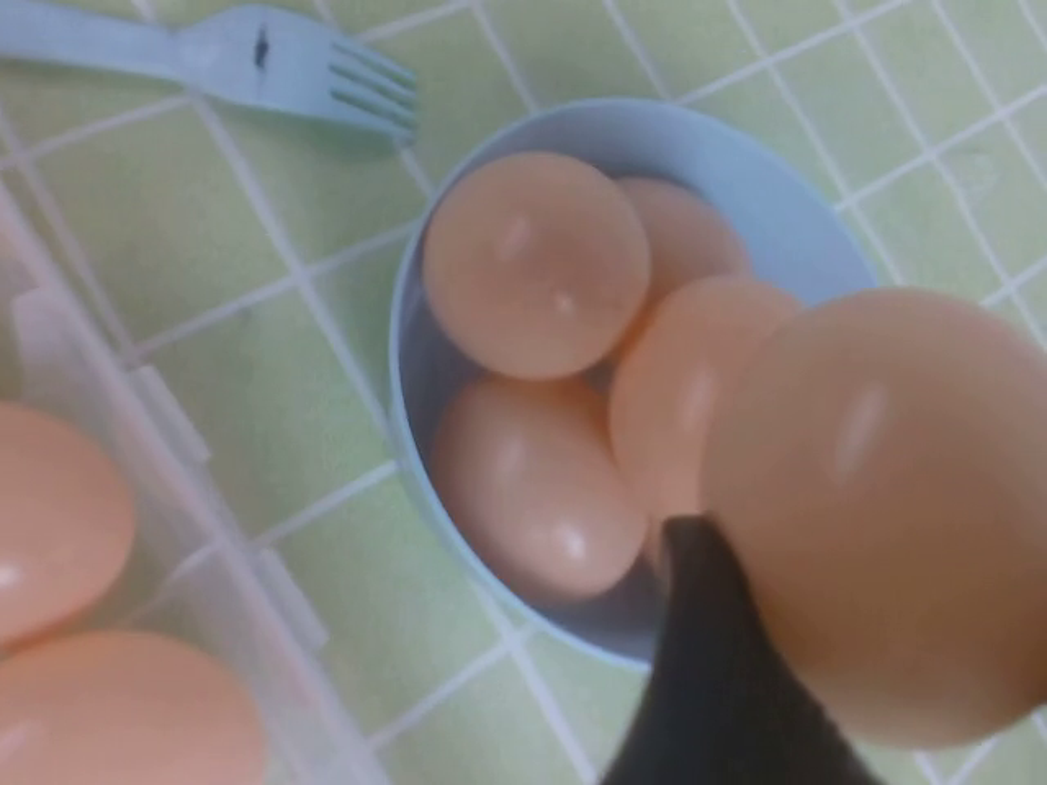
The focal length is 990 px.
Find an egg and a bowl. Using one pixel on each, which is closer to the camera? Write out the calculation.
Egg: pixel (535, 254), depth ≈ 17.6 cm
Bowl: pixel (802, 249), depth ≈ 23.6 cm
Comparison: 17.6 < 23.6
Closer to the camera: egg
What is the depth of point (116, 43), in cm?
22.5
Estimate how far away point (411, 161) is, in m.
0.249
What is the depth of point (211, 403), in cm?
21.7
